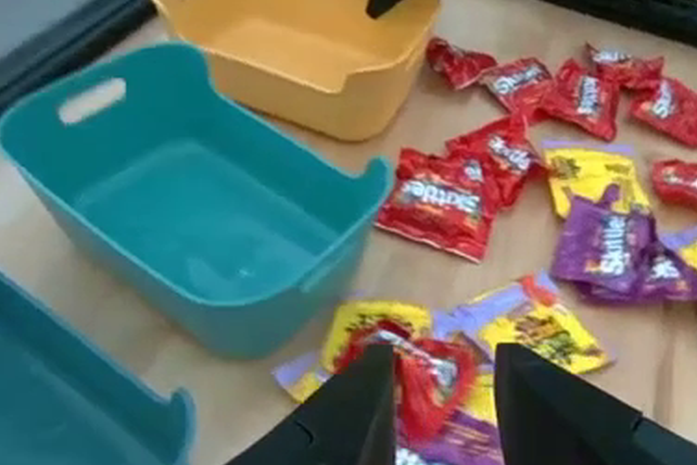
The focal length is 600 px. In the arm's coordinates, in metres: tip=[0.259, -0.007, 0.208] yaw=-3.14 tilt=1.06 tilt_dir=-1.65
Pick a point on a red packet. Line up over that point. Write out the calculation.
Red packet: at (427, 389)
Spot straight below the gripper: below the picture
Gap right in the picture: about 0.029 m
Gap up in the picture: about 0.094 m
Picture right, in the arm's axes = (cos(yaw), sin(yaw)) = (cos(-3.14), sin(-3.14)) = (-1.000, -0.002)
Picture up, in the arm's axes = (-sin(yaw), cos(yaw)) = (0.002, -1.000)
Move = gap right * picture right + gap up * picture up = 0.029 * (-1.000, -0.002) + 0.094 * (0.002, -1.000) = (-0.029, -0.094) m
Target = tip + move = (0.259, -0.007) + (-0.029, -0.094) = (0.230, -0.101) m
Distance to move = sqrt((-0.029)^2 + (-0.094)^2) = 0.098 m
Lined up before moving (within 0.02 m)? 0.098 >= 0.02, so no
